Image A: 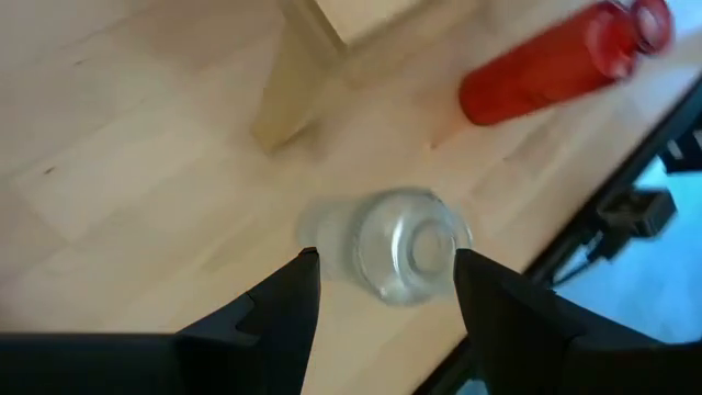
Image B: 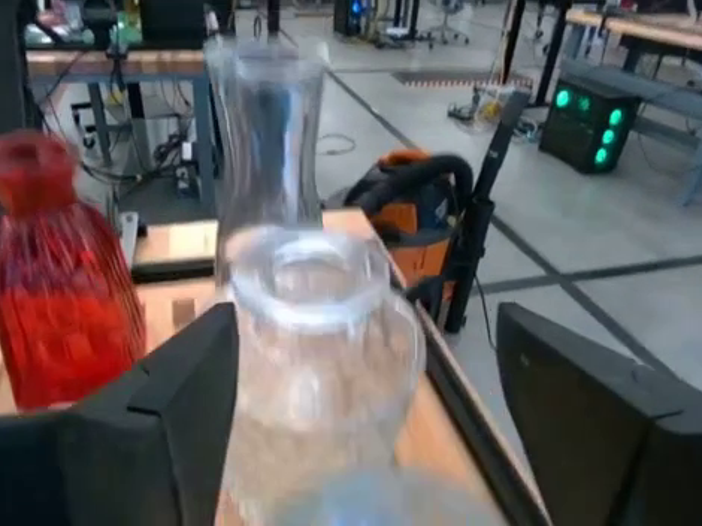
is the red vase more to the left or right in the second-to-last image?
right

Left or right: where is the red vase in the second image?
left

